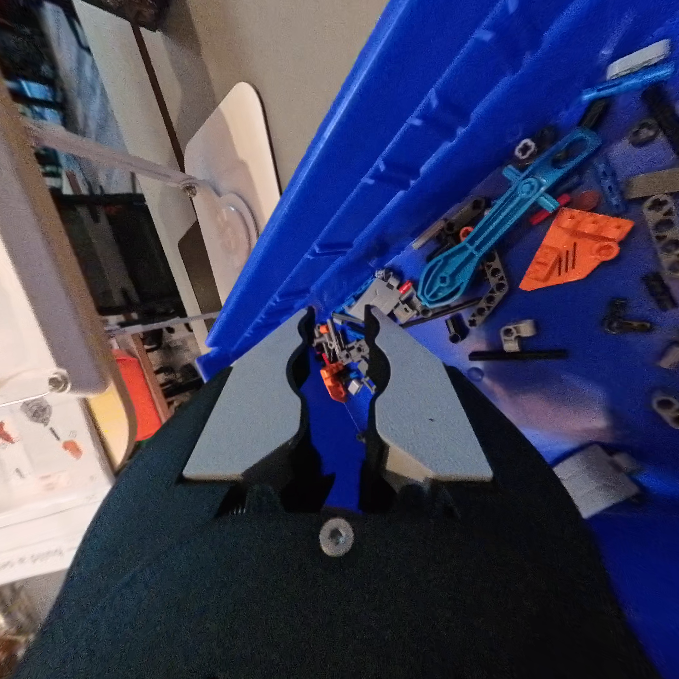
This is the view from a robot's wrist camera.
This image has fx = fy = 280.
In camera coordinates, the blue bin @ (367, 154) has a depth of nine centimetres.
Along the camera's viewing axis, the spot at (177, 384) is one hundred seventy-four centimetres out.
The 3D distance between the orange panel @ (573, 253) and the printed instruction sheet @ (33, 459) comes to thirty-two centimetres.
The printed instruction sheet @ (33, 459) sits eighteen centimetres from the camera.
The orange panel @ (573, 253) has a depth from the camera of twelve centimetres.
